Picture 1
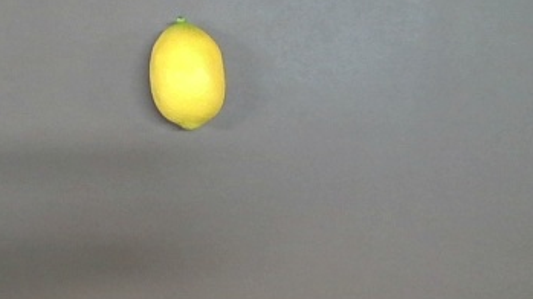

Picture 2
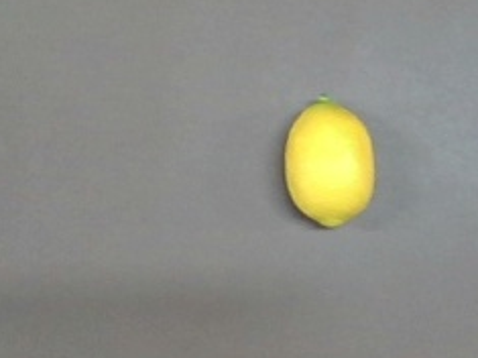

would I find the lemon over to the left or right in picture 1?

left

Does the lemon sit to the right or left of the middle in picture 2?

right

